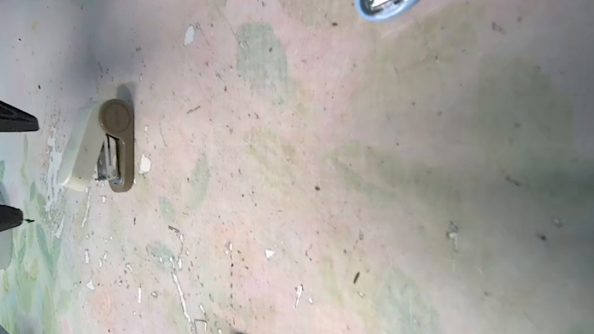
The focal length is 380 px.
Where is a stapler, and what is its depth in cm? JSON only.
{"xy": [99, 152], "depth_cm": 27.5}
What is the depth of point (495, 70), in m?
0.130
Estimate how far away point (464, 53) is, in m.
0.137
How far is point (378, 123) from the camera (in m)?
0.159
